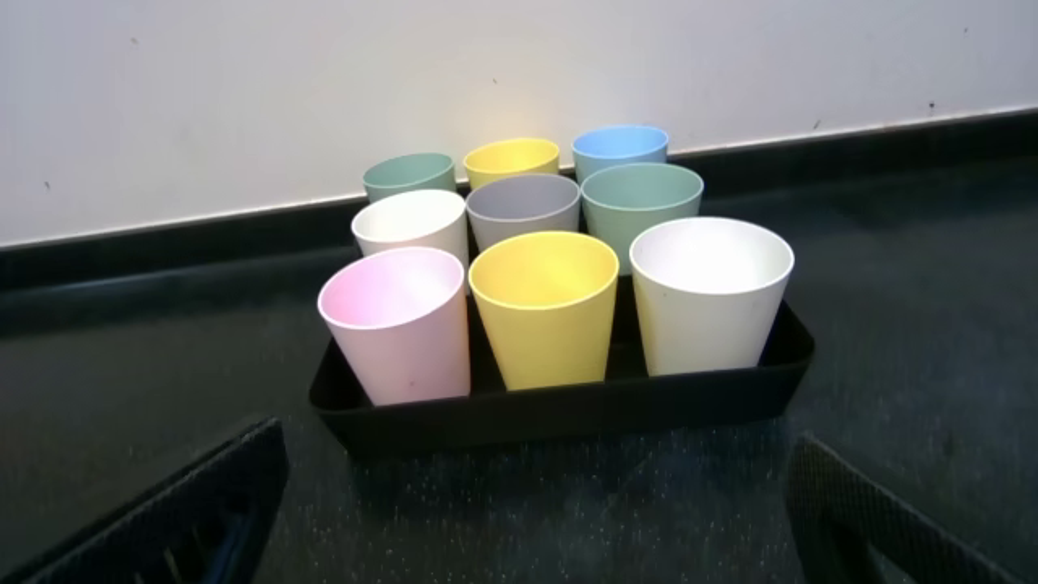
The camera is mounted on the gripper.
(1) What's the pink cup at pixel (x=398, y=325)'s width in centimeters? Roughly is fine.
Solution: 7 centimeters
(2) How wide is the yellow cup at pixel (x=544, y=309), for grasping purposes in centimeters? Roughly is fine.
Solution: 6 centimeters
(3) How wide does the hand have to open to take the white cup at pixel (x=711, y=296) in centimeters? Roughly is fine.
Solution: 7 centimeters
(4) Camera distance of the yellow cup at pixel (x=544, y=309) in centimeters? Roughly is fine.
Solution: 24 centimeters
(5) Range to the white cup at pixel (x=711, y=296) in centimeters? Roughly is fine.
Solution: 23 centimeters
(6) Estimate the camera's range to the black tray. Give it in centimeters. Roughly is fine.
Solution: 26 centimeters
